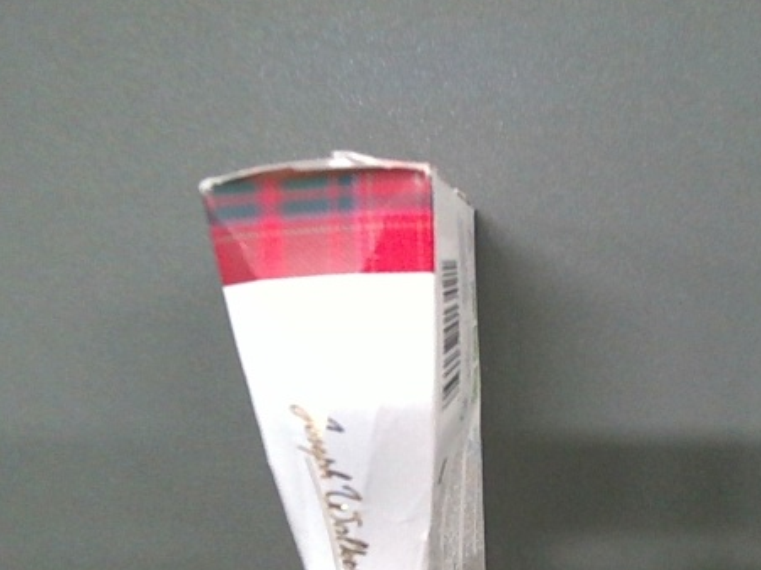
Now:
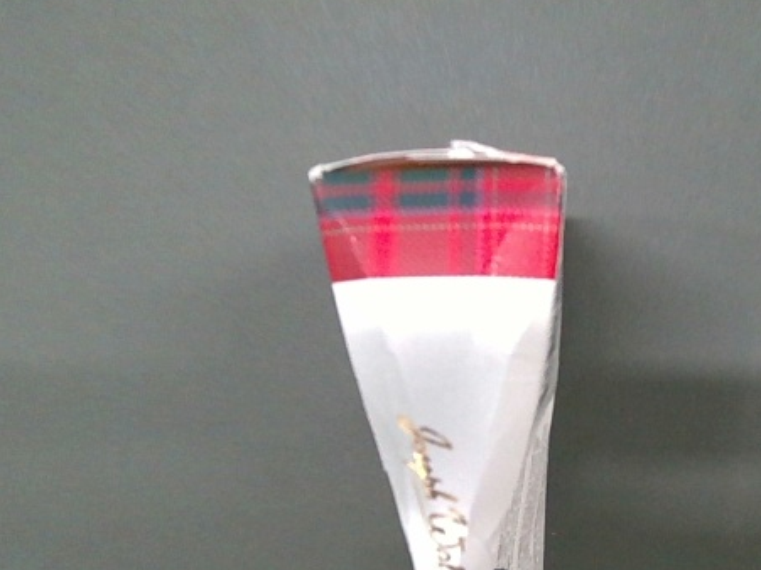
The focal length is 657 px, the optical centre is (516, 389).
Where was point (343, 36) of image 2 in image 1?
[310, 36]
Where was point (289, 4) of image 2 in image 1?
[254, 3]
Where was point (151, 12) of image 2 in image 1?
[108, 12]
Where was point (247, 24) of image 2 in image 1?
[209, 24]
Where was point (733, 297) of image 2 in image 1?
[731, 310]
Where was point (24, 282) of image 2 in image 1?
out of view
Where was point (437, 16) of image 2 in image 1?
[410, 14]
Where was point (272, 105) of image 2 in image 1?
[234, 108]
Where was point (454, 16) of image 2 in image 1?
[428, 14]
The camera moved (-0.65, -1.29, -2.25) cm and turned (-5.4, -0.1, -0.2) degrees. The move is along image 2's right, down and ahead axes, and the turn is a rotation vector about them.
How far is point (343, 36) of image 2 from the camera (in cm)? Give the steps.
Match in image 1: (310, 36)
Lens distortion: small
Corrected for the turn = (310, 36) rotated by (5.4, 0.1, 0.2) degrees = (301, -49)
Parallax in y = -49 - 36 = -85 px
Pixels from centre = -49 - 389 = -438 px
Depth = (focal length * move down - pixels from centre * move ahead) / parallax = (657 * (-1.29) - (-438) * (-2.25)) / (-85) = (-847.53 - 985.5) / (-85) = -1833.03 / (-85) = 21.6 cm
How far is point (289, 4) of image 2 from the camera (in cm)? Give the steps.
Match in image 1: (254, 3)
Lens distortion: small
Corrected for the turn = (254, 3) rotated by (5.4, 0.1, 0.2) degrees = (240, -86)
Parallax in y = -86 - 4 = -90 px
Pixels from centre = -86 - 389 = -475 px
Depth = (focal length * move down - pixels from centre * move ahead) / parallax = (657 * (-1.29) - (-475) * (-2.25)) / (-90) = (-847.53 - 1068.75) / (-90) = -1916.28 / (-90) = 21.3 cm
